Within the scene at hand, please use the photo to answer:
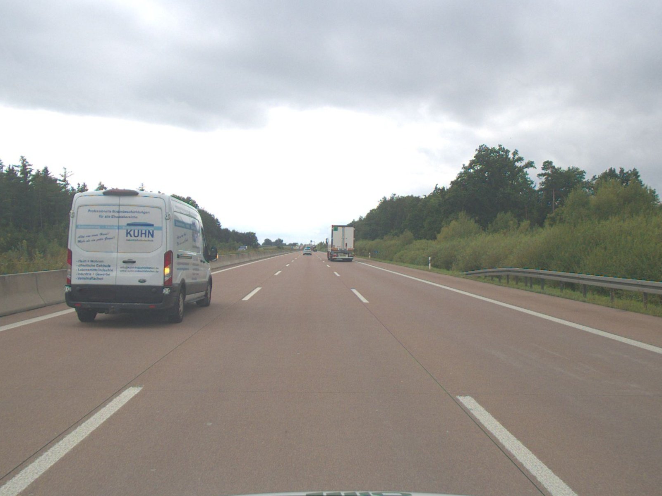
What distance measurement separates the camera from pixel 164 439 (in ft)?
17.8

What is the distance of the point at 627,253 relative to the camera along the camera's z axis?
26086 mm

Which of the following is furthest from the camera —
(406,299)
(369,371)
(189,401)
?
(406,299)

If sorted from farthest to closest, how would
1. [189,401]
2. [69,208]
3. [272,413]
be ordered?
[69,208]
[189,401]
[272,413]

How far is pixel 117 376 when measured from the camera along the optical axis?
790 cm

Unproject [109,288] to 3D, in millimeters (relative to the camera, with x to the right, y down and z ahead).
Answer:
(-3302, 577, 9920)

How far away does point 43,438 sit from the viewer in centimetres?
529

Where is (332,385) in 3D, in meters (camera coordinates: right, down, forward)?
(0.01, 1.49, 7.58)

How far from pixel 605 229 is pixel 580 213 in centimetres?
623

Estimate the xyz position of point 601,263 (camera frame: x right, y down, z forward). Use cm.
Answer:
(1080, 60, 2684)

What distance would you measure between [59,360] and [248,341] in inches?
119

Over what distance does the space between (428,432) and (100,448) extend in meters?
2.65

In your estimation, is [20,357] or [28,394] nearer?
[28,394]

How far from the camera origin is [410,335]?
11972 mm

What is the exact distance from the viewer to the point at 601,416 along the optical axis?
6309mm

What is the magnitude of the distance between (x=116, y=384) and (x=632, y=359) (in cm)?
709

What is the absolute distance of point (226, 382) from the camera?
7587mm

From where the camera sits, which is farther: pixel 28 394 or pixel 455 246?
pixel 455 246

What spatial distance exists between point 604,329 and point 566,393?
21.7ft

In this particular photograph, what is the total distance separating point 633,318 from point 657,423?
10.7 meters

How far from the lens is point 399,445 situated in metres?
5.26

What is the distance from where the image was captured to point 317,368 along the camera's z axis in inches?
335

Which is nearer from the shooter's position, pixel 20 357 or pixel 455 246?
pixel 20 357
